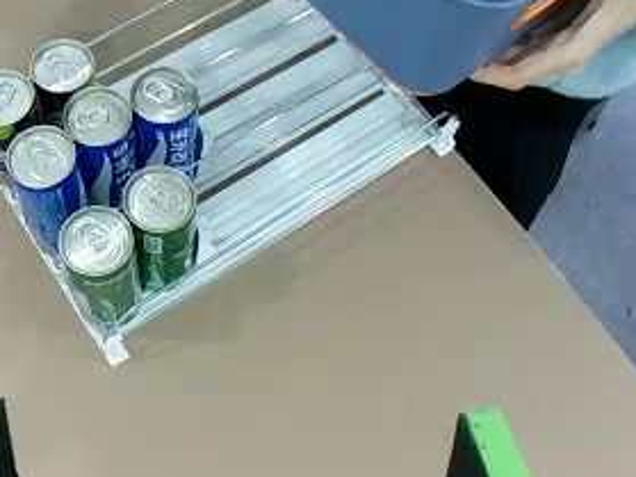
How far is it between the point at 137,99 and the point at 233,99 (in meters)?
0.179

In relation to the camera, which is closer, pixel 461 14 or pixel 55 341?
pixel 461 14

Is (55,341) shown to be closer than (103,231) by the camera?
No

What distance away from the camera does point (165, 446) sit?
636mm

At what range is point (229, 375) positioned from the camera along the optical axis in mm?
664

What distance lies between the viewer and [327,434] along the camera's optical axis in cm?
65.9

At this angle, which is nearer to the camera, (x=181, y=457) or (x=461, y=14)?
(x=461, y=14)

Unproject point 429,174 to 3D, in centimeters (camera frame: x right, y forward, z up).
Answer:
(10.6, 76.4, 5.9)

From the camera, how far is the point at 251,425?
65.2 cm

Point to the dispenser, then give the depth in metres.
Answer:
(288, 96), 0.772 metres

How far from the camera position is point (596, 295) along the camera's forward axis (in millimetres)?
1777

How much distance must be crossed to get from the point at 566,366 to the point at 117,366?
0.393 metres

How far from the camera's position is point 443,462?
663mm

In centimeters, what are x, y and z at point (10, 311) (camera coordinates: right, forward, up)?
(-25.8, 65.7, -6.4)

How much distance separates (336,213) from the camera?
0.735m

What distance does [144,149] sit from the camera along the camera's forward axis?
62.0 cm

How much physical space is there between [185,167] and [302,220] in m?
0.122

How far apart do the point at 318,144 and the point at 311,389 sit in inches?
8.93
